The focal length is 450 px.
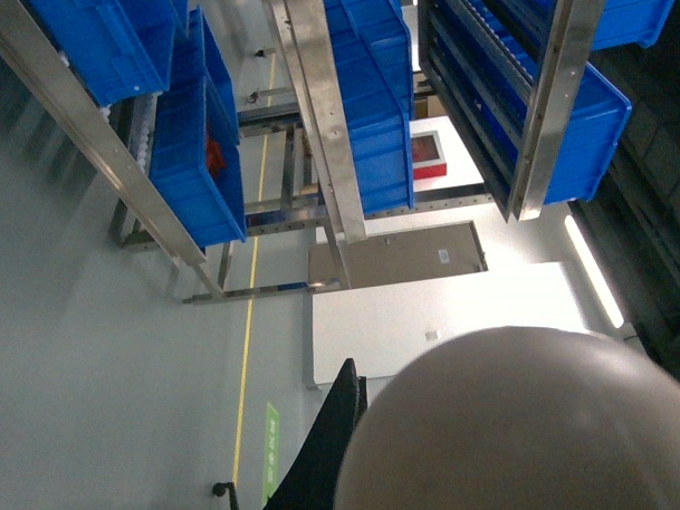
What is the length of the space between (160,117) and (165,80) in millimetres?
372

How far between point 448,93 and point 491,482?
1859 millimetres

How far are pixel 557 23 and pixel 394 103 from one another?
38.5 centimetres

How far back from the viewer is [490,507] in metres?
0.061

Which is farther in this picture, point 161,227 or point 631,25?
point 161,227

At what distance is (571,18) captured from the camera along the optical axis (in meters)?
0.889

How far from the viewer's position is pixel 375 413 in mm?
82

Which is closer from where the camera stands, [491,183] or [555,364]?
[555,364]

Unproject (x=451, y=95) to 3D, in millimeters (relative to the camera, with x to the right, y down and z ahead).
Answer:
(427, -611, 1731)

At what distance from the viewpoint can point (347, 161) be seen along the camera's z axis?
116.6cm

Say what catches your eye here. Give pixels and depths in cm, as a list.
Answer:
- tray (374, 160): 120.0 cm

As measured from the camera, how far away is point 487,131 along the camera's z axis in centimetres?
148.8

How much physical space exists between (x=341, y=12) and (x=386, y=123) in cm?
71.3

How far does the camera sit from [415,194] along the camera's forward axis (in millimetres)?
1498

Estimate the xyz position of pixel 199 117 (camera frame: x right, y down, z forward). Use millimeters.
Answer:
(-423, -415, 1378)

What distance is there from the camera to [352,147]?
3.815ft

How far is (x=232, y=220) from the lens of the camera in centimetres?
139.5

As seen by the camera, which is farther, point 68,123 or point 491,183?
point 491,183
